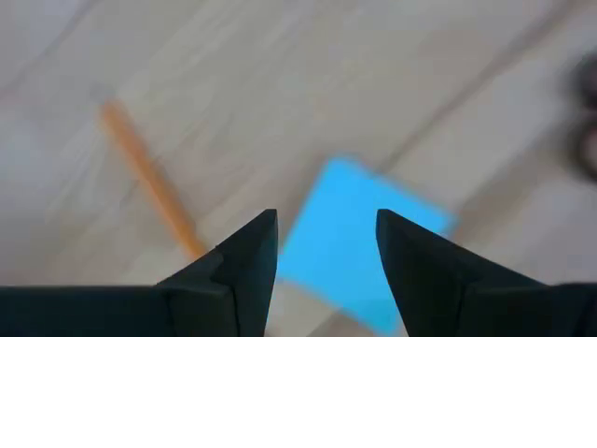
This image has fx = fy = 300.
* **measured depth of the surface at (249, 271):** 6.9 cm
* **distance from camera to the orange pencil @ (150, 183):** 18.4 cm
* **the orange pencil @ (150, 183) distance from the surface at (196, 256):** 5.2 cm
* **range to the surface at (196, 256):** 18.4 cm
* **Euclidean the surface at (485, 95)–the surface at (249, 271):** 16.8 cm
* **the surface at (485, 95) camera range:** 17.0 cm
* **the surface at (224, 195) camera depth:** 18.2 cm
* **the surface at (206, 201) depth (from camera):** 18.3 cm
